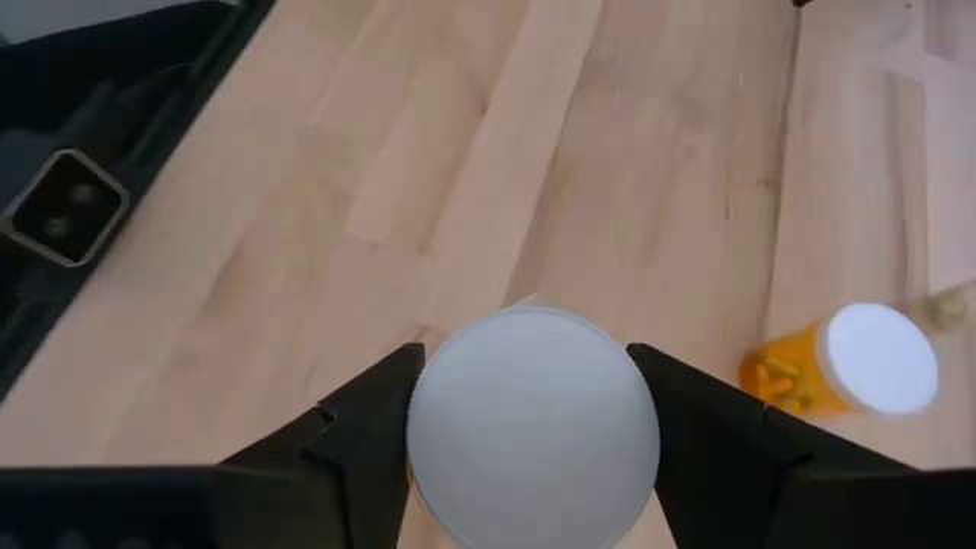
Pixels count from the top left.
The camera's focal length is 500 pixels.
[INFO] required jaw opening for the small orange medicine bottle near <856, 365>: 4.2 cm
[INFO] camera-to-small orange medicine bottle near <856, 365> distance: 19.2 cm
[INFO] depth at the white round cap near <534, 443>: 9.0 cm
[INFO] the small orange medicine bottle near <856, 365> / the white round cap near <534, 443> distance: 17.1 cm
